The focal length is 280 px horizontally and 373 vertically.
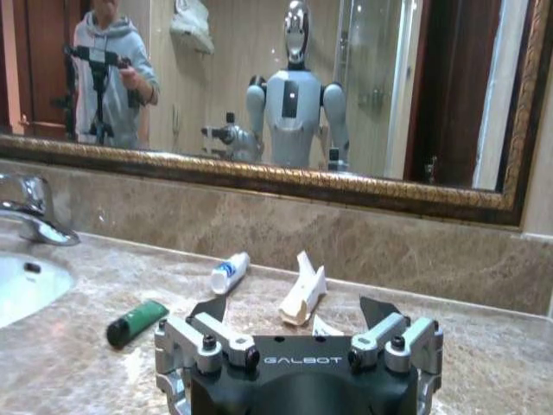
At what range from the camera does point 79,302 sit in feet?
1.505

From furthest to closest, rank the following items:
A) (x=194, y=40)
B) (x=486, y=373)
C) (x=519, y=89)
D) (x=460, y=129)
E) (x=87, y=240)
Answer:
1. (x=194, y=40)
2. (x=460, y=129)
3. (x=87, y=240)
4. (x=519, y=89)
5. (x=486, y=373)

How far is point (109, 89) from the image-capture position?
4.491 feet

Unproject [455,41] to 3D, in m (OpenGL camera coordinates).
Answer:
(0.752, 0.547, -1.188)

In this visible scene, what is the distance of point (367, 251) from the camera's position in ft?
1.984

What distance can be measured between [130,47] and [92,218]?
98.4 cm

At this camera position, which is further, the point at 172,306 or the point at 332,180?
the point at 332,180

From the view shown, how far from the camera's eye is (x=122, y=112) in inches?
55.23

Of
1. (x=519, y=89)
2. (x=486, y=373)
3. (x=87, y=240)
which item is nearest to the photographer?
(x=486, y=373)

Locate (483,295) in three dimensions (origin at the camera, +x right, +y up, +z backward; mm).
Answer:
(419, -127, -572)

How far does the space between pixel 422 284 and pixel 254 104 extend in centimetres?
99.4

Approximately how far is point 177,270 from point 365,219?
1.338 feet

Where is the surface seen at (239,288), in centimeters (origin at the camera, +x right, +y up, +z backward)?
(-7.8, -11.1, -55.2)

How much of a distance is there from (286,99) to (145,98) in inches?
28.49

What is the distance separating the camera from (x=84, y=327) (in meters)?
0.404

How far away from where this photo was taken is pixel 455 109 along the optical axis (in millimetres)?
1165

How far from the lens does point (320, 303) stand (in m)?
0.530

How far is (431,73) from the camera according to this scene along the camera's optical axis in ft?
4.259

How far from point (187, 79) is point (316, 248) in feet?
6.649

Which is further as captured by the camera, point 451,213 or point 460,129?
point 460,129

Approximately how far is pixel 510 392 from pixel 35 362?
602 millimetres

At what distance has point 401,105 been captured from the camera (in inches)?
64.97
